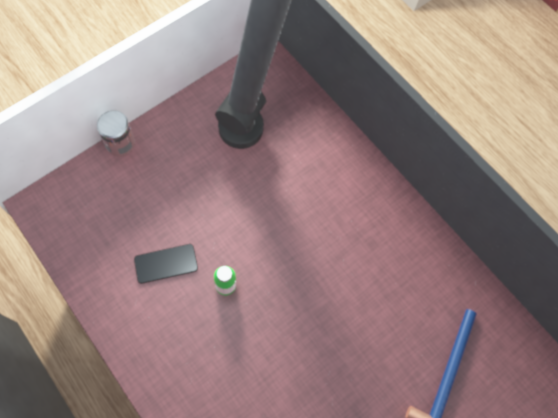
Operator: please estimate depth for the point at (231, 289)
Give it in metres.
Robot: Roughly 1.38m.
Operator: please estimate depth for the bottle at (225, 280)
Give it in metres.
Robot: Roughly 1.32m.
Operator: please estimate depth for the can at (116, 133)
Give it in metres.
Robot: Roughly 1.42m.
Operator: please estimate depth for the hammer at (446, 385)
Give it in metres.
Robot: Roughly 1.36m.
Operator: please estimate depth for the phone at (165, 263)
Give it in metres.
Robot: Roughly 1.43m.
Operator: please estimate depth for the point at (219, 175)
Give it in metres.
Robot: Roughly 1.52m.
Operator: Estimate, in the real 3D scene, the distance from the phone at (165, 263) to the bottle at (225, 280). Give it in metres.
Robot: Roughly 0.18m.
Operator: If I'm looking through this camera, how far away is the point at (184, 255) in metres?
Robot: Roughly 1.44m.
